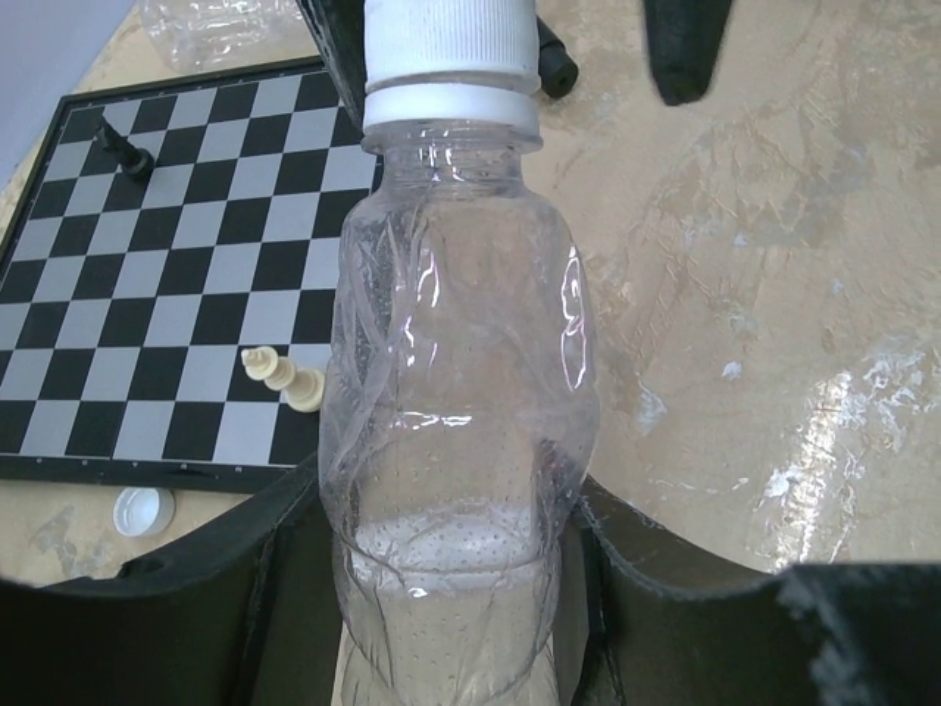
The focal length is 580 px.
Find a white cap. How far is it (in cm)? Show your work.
Location: (416, 37)
Edge pixels: (365, 47), (537, 47)
Span in pixels = 537 - 365 = 172 px
True span: about 2.8 cm
Distance = focal length * true span / span in pixels = 580 * 2.8 / 172 = 9.4 cm
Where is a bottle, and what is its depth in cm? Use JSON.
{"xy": [459, 418], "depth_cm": 8.8}
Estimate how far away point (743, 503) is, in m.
0.27
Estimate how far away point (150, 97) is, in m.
0.45
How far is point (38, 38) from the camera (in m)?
0.51
